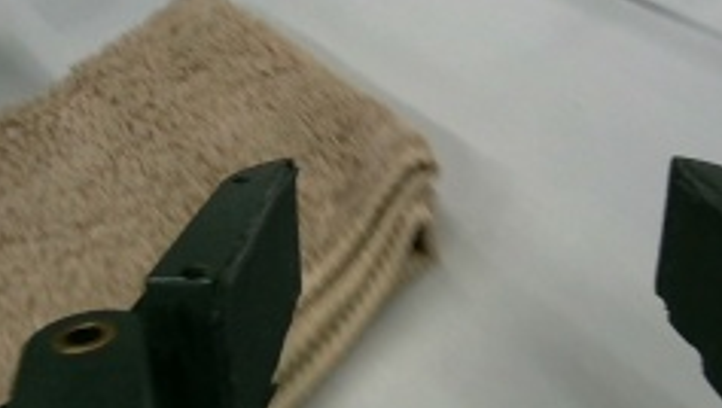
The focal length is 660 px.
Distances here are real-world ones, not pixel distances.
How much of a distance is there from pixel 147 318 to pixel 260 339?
0.02 m

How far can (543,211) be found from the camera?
164mm

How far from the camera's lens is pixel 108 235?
0.565 ft

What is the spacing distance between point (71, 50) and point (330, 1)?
0.318 feet

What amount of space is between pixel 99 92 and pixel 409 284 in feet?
0.38

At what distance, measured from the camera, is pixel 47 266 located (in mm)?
170

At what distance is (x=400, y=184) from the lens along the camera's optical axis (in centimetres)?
15.4

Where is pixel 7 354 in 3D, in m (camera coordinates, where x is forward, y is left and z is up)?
(0.162, 0.080, -0.034)

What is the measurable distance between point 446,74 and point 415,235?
6.1cm

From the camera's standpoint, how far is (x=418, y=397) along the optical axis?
0.484 feet

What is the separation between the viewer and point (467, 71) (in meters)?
0.20

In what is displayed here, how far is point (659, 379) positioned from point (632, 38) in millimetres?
102

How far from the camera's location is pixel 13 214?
181mm

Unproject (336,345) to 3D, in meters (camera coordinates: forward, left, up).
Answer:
(0.151, 0.005, -0.031)

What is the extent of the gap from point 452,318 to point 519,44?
0.299 ft

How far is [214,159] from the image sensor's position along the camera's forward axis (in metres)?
0.18

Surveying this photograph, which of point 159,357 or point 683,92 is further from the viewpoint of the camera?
point 683,92

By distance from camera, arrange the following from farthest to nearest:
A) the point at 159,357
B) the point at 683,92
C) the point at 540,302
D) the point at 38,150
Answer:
the point at 38,150 > the point at 683,92 > the point at 540,302 > the point at 159,357

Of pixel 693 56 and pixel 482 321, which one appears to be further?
pixel 693 56

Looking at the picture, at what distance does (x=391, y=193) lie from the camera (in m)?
0.15

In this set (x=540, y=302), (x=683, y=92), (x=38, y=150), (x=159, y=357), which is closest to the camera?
(x=159, y=357)

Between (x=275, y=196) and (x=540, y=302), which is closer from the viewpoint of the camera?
(x=275, y=196)

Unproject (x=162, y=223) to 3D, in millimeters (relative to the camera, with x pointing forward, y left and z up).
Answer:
(171, 49, -5)
